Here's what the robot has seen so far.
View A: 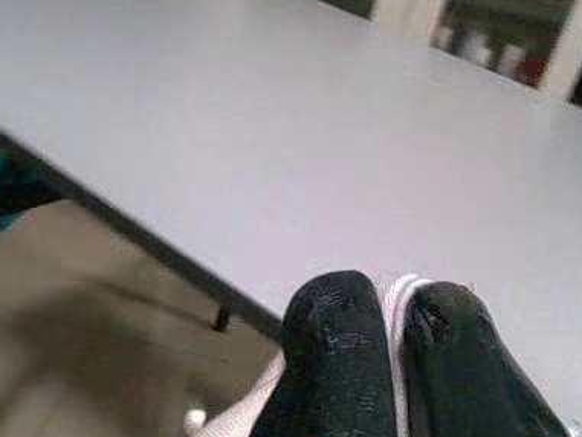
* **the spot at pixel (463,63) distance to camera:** 0.893 meters
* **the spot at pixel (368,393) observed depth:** 0.067 meters
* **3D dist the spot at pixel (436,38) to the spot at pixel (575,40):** 0.279 meters
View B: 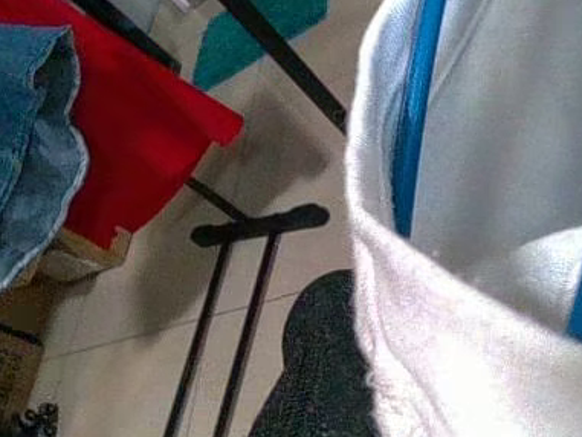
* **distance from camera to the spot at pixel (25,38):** 0.781 meters
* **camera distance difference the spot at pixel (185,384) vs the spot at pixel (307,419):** 1.139 meters
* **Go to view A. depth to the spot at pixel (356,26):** 0.916 meters
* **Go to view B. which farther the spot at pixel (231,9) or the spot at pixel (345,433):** The spot at pixel (231,9)
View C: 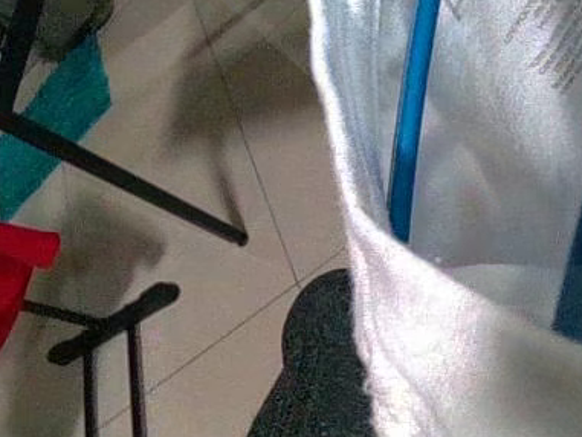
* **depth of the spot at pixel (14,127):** 0.786 meters
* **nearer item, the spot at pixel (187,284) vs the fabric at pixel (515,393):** The fabric at pixel (515,393)
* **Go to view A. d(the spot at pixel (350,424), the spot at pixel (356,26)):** 0.910 meters
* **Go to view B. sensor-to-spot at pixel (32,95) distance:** 0.807 meters
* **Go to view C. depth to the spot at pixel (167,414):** 1.079 meters
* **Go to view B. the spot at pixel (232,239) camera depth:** 1.309 meters
